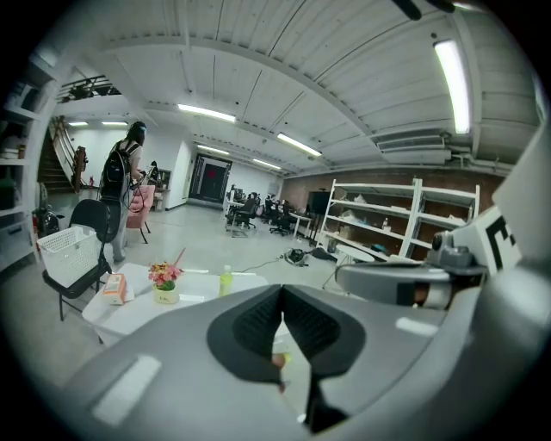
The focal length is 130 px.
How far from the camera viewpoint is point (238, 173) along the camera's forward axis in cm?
513.0

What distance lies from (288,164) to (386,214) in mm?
4313

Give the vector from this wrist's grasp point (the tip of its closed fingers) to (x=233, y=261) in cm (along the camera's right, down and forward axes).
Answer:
(-71.7, 57.8, 175.5)

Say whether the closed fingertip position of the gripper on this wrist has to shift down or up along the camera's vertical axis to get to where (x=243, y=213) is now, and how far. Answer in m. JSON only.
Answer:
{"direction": "up", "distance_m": 0.210}

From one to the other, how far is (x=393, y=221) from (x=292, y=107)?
305.1 cm

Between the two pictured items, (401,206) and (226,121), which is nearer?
(401,206)

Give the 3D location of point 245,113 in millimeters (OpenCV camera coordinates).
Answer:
(-784, -2428, 2412)

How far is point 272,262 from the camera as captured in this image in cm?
218.6

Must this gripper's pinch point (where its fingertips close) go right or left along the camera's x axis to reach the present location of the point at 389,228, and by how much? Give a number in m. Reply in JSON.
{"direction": "right", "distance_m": 1.914}

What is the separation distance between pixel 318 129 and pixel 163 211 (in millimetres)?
4923

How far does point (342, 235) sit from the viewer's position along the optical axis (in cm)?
277.1

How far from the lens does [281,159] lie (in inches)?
204.87

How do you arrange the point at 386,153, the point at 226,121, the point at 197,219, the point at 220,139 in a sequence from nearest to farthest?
the point at 386,153 < the point at 226,121 < the point at 197,219 < the point at 220,139

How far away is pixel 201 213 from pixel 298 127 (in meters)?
4.238

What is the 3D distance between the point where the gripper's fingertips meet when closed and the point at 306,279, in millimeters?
1972

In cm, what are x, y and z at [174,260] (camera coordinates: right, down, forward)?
(-138.2, 53.0, 138.0)

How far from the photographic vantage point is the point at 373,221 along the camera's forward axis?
8.588 feet

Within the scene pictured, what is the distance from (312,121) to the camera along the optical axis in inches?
91.73

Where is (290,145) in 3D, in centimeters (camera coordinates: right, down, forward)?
(29.0, -213.3, 339.4)

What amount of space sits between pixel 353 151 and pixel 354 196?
4.025ft

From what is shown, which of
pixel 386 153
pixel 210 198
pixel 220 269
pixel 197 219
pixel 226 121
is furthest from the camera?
pixel 210 198

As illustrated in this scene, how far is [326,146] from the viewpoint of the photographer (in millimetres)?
3168

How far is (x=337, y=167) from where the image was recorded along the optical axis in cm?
389.6

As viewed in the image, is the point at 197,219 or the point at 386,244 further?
the point at 197,219

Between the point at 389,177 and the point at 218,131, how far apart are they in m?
4.995

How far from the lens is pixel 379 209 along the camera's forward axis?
7.675 feet

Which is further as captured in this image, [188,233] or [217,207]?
[217,207]
